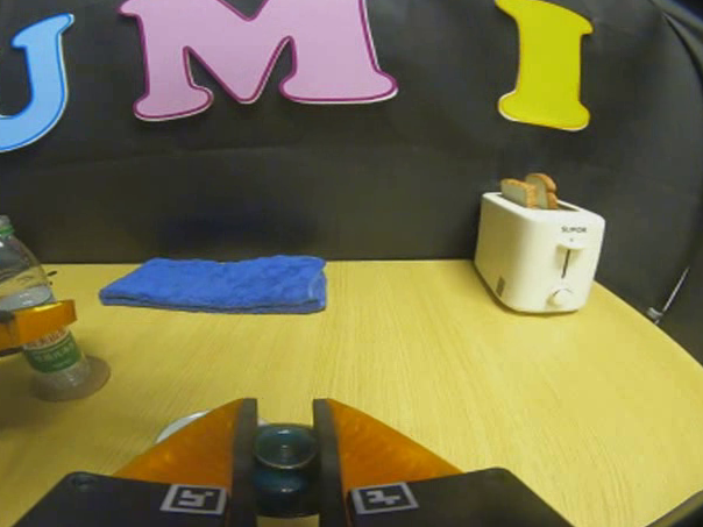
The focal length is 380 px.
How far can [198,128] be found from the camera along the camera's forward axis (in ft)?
1.602

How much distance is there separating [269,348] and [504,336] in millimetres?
280

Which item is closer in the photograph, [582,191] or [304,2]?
[304,2]

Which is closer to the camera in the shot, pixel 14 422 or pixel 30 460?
pixel 30 460

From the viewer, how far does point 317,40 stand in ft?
1.428

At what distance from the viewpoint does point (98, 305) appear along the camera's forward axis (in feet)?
1.533

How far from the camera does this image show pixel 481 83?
0.481 meters

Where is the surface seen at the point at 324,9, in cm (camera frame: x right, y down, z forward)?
(-1.7, -40.6, 41.1)

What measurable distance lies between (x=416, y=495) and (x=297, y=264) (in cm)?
50.7

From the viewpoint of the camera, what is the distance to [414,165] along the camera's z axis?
21.86 inches

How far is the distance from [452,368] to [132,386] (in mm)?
331

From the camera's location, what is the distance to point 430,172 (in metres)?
0.563

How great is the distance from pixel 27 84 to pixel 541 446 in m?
0.892

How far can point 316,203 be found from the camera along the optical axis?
1.897ft

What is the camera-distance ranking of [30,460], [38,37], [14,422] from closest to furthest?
[30,460] → [14,422] → [38,37]

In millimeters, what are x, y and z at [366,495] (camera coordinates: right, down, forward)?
(6, 60, 71)

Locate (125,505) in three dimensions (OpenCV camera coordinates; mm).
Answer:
(-45, 60, 53)

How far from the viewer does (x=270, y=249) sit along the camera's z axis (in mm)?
616

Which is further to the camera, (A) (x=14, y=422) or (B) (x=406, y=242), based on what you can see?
(B) (x=406, y=242)

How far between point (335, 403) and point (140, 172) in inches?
21.73

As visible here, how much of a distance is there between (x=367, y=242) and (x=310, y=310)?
0.201m

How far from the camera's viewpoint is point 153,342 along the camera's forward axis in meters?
0.391

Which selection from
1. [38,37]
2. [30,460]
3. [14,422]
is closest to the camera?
[30,460]
